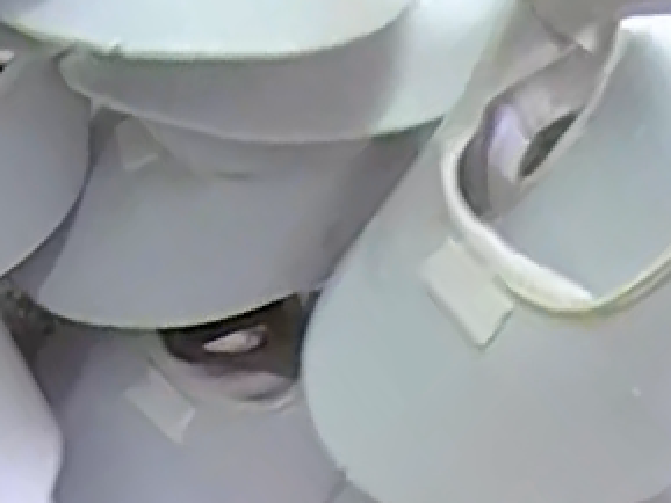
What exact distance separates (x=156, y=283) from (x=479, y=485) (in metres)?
0.11

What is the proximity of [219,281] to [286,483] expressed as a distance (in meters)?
0.08

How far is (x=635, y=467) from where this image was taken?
285 mm

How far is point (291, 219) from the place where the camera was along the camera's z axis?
35.6 cm

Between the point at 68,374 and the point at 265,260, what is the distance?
9.1cm

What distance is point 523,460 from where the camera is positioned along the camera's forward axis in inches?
11.53

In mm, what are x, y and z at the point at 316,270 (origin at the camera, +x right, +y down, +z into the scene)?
(-5, 5, 361)

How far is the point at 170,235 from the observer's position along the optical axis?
36.0 cm

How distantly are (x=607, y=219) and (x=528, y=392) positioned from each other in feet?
0.24

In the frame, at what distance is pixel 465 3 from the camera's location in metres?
0.36

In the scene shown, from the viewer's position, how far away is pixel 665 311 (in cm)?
27.6

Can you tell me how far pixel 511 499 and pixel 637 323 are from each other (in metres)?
0.05

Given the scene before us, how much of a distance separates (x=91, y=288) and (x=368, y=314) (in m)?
0.08

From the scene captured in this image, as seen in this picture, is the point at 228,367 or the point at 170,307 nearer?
the point at 170,307

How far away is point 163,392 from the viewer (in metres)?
0.40

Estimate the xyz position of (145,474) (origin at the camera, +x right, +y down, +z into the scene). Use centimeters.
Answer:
(-5.7, 6.6, 39.6)

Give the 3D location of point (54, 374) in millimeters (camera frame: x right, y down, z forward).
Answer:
(-88, 38, 416)

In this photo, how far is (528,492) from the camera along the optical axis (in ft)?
0.96

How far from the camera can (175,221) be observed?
361 millimetres
